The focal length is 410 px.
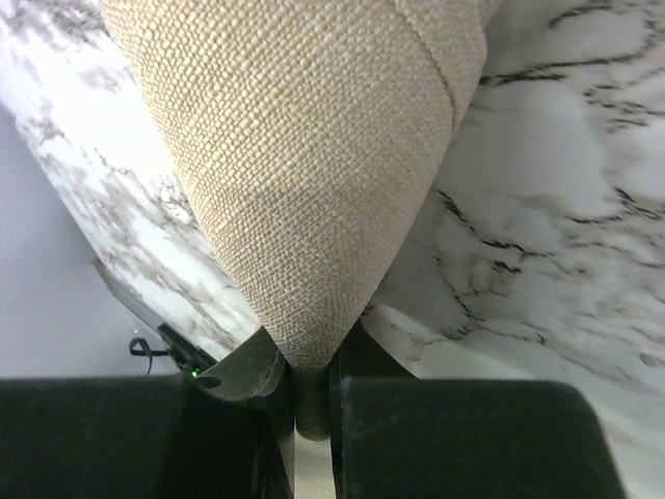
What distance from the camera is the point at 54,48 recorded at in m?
0.234

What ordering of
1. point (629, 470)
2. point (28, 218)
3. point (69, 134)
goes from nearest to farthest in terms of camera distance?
point (629, 470), point (69, 134), point (28, 218)

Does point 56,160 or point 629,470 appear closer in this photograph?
point 629,470

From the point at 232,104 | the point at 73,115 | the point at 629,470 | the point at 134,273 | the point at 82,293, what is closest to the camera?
the point at 232,104

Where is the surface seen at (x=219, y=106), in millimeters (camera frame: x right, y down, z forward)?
(-19, -24, 68)

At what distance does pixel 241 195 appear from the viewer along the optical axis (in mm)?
75

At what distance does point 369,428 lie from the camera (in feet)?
0.103

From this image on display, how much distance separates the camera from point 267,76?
6.4 centimetres

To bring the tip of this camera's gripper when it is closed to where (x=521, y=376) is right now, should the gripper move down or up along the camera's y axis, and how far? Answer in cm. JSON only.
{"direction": "down", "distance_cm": 1.9}

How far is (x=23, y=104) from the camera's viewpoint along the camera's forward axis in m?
0.360

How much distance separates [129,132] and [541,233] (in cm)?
22.1

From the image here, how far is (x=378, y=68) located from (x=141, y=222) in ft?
0.964

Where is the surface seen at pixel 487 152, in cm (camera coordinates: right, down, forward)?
(3.4, -2.2, 9.2)

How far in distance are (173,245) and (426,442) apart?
11.36 inches

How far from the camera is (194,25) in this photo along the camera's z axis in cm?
6.2

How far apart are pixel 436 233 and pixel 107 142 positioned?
239 mm

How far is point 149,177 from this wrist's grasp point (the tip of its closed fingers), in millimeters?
158

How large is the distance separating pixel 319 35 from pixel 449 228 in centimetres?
6.6

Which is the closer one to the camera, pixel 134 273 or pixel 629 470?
pixel 629 470

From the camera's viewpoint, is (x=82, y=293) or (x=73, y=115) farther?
(x=82, y=293)

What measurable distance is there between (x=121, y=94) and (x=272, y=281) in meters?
0.178

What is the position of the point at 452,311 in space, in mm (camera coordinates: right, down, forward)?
(37, 19, 129)

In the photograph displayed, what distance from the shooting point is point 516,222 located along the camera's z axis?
9.7cm

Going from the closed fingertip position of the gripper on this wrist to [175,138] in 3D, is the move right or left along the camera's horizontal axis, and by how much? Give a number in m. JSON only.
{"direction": "left", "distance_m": 0.024}

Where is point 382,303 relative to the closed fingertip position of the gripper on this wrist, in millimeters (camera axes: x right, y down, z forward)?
(24, 0, 4)

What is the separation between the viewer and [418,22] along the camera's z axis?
6.1cm

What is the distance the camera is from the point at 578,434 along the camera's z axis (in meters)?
0.032
